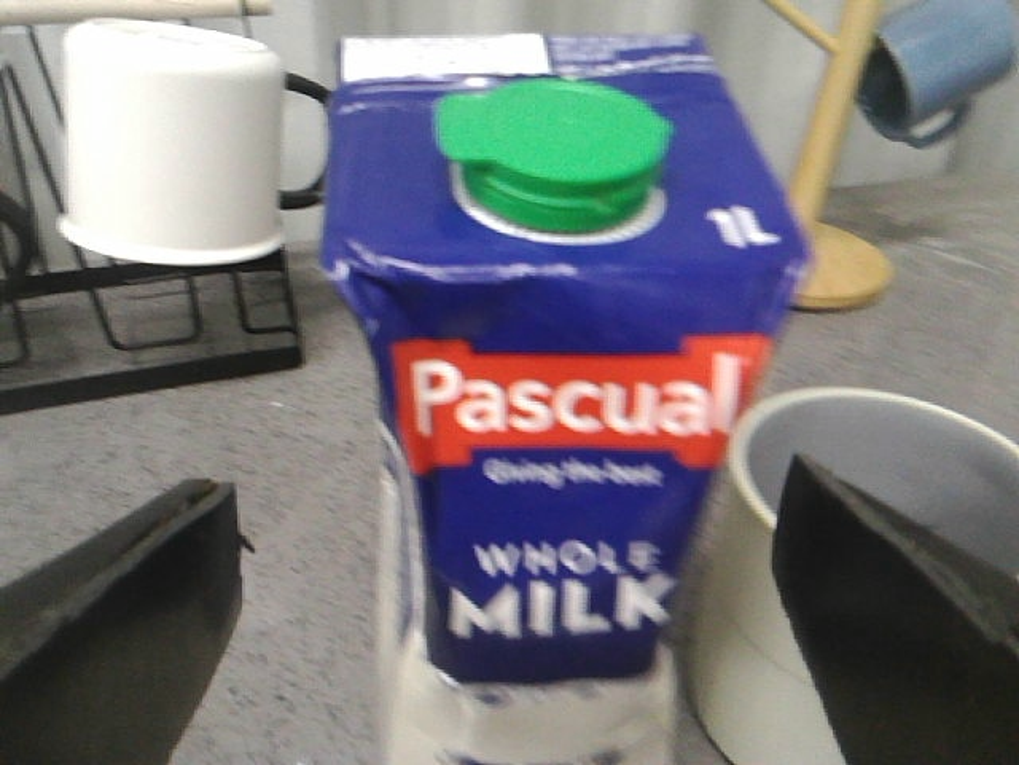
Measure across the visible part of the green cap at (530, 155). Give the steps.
Real span ~ 3.2 cm
Edges: (446, 155), (663, 155)
Span in the image = 663 - 446 = 217 px
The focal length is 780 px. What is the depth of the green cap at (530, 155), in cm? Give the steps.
Distance = focal length * real span / span in the image = 780 * 3.2 / 217 = 11.5 cm
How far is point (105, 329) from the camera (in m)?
0.401
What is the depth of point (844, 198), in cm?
66.7
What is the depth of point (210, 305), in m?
0.427
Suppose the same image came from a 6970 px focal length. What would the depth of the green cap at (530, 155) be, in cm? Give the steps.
Distance = focal length * real span / span in the image = 6970 * 3.2 / 217 = 102.8 cm
